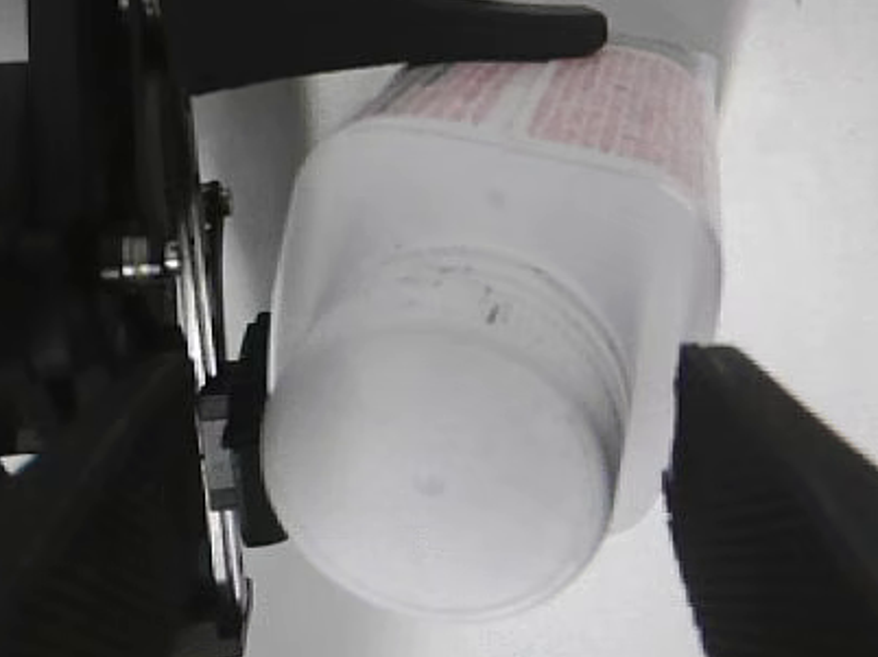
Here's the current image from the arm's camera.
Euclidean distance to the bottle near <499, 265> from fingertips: 21 mm
